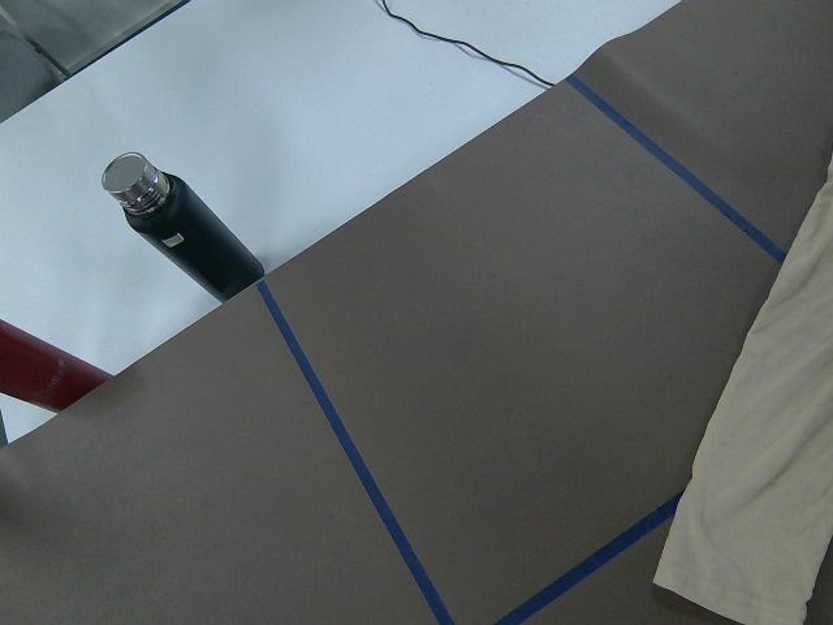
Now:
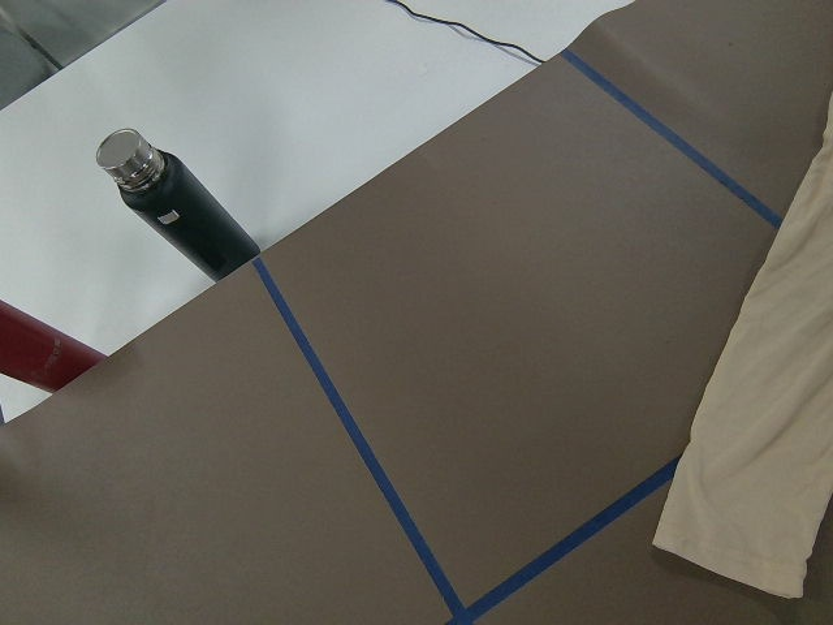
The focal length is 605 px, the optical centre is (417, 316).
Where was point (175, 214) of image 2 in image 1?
[179, 237]
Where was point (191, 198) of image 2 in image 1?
[196, 221]
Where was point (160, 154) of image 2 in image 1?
[165, 177]
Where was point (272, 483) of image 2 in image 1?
[274, 511]
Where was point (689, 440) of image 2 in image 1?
[690, 478]
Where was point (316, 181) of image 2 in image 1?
[320, 200]
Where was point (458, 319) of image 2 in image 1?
[461, 348]
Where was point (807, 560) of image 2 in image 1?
[807, 603]
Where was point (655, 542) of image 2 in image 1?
[656, 580]
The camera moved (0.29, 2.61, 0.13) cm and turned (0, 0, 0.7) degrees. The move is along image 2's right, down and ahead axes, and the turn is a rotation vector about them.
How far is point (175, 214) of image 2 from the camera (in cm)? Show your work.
Same point in image 1: (179, 237)
Lens distortion: small
Without the rotation = (179, 237) rotated by (0, 0, -0.7) degrees = (178, 240)
Parallax in y = 240 - 214 = 26 px
Pixels from centre = 240 - 316 = -76 px
Depth = (focal length · move down - pixels from centre · move ahead) / parallax = (605 · 2.61 - (-76) · 0.13) / 26 = (1579.05 - (-9.88)) / 26 = 1588.93 / 26 = 61.1 cm
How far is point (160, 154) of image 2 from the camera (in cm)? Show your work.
Same point in image 1: (165, 177)
Lens distortion: small
Without the rotation = (165, 177) rotated by (0, 0, -0.7) degrees = (163, 180)
Parallax in y = 180 - 154 = 26 px
Pixels from centre = 180 - 316 = -136 px
Depth = (focal length · move down - pixels from centre · move ahead) / parallax = (605 · 2.61 - (-136) · 0.13) / 26 = (1579.05 - (-17.68)) / 26 = 1596.73 / 26 = 61.4 cm
